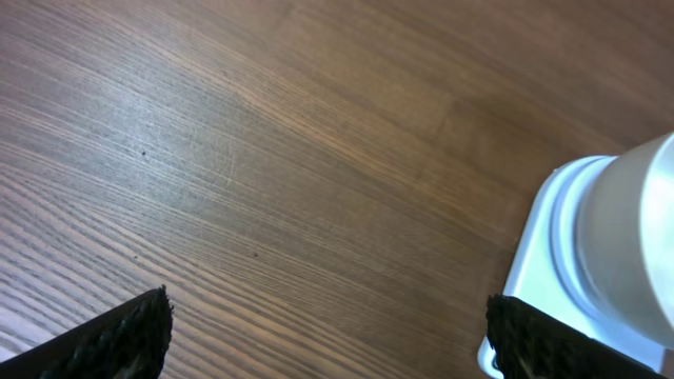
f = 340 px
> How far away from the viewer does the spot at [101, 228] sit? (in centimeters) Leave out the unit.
23.4
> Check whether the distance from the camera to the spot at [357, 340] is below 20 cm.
No
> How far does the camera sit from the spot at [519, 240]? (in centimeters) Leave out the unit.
29.9
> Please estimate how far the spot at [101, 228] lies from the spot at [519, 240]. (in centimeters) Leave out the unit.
33.0
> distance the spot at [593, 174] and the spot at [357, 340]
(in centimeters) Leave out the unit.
23.1
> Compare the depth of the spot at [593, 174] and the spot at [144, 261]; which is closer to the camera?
spot at [144, 261]
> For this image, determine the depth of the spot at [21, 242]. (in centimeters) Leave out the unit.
22.4
